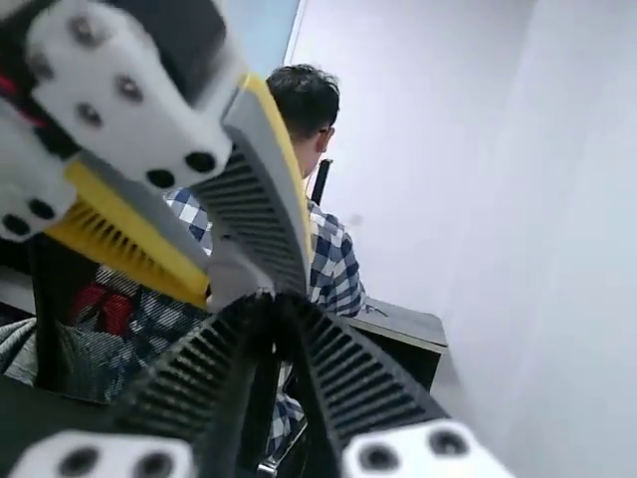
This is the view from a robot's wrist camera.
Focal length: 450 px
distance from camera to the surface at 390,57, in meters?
1.895 m
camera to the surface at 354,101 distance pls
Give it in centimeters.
191.1 cm
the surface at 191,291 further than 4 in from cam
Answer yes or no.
yes
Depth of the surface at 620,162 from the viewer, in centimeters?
114.5 cm
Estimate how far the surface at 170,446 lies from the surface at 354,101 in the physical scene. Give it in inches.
76.5 in
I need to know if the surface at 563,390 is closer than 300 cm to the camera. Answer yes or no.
yes
